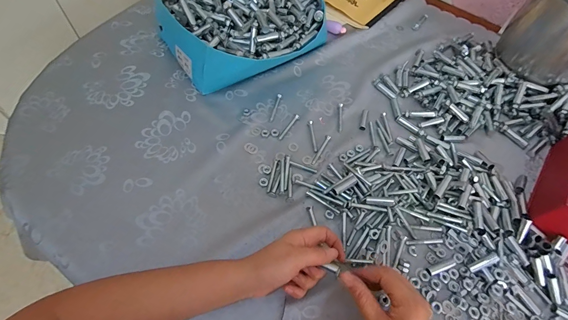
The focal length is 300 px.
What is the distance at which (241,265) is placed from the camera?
0.326 m

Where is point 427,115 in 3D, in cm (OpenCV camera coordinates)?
(24.6, -7.7, 52.1)

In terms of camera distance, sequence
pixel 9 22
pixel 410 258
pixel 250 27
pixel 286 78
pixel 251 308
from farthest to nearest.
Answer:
pixel 9 22, pixel 286 78, pixel 250 27, pixel 410 258, pixel 251 308

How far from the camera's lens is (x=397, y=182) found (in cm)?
46.3

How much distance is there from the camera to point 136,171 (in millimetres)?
448

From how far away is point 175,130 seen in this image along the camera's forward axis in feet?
1.606

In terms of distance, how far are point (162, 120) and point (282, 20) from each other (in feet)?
0.862

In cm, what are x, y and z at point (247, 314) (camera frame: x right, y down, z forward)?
(-4.4, 18.5, 36.3)

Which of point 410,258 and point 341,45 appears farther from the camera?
point 341,45

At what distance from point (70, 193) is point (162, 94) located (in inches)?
8.24

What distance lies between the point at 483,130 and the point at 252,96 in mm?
409

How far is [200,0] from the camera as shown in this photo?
0.538 meters

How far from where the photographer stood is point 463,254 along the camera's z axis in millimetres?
418

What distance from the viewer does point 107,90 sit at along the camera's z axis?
0.515 metres

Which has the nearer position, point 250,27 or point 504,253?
point 504,253

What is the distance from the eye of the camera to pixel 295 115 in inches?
20.34

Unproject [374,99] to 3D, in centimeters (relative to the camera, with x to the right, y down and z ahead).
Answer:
(16.4, -10.9, 55.1)

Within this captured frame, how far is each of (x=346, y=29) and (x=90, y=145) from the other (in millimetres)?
524

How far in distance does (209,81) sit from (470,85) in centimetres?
46.4

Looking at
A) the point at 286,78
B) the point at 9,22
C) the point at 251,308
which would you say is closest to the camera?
the point at 251,308

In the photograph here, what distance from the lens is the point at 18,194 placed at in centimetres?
42.1

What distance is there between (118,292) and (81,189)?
190 mm

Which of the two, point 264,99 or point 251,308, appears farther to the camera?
point 264,99
